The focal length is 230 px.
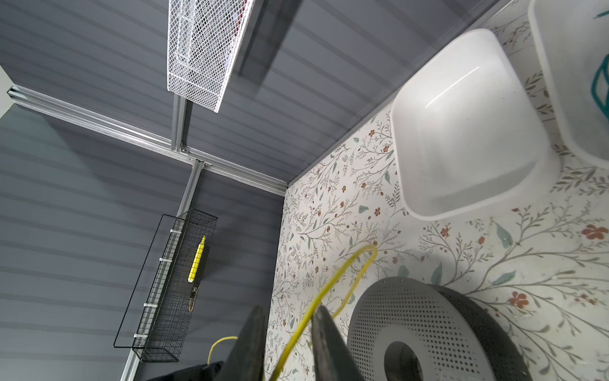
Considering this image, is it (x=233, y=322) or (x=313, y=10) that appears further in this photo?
(x=233, y=322)

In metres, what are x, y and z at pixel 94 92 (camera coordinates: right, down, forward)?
(-0.631, -0.276, 0.644)

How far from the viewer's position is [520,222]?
283 millimetres

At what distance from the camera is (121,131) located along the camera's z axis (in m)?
0.761

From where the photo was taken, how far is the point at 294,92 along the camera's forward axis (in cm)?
59.4

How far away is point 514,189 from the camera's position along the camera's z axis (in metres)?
0.240

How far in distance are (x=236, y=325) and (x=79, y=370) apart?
407 mm

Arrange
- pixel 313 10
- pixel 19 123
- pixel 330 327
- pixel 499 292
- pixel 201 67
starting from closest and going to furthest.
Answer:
1. pixel 330 327
2. pixel 499 292
3. pixel 201 67
4. pixel 313 10
5. pixel 19 123

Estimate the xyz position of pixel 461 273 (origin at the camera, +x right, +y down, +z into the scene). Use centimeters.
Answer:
(20.7, 10.3, 32.0)

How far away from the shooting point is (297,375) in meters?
0.563

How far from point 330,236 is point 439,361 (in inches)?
14.35

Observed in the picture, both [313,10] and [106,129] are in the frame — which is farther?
[106,129]

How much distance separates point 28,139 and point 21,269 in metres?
0.365

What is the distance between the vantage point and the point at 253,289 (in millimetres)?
842

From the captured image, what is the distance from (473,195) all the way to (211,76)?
1.501 ft

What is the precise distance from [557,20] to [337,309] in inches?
20.56

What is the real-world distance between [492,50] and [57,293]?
1052mm

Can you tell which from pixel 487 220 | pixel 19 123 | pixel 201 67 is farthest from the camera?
pixel 19 123

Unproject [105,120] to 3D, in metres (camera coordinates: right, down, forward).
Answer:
(-0.681, -0.226, 0.737)

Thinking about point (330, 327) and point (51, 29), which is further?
point (51, 29)

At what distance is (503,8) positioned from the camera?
0.381 meters

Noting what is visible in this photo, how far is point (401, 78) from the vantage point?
0.540 meters

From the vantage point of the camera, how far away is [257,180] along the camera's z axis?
97.3 centimetres
